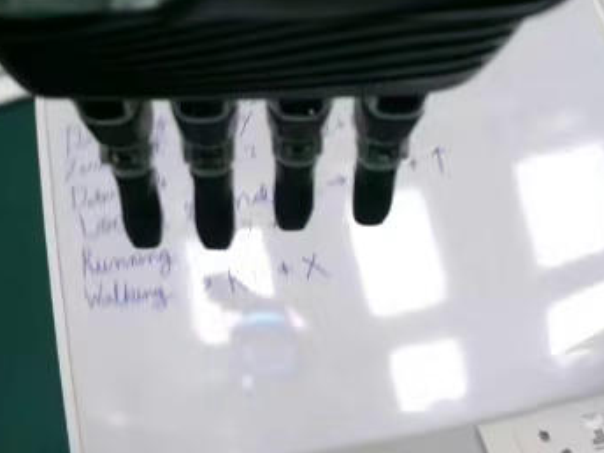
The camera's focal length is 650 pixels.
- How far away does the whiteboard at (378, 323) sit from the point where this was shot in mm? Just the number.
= 567
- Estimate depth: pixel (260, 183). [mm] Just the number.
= 596
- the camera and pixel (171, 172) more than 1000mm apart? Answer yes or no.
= No
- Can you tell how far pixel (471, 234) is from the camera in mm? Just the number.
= 587
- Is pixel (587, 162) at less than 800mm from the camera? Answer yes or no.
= Yes
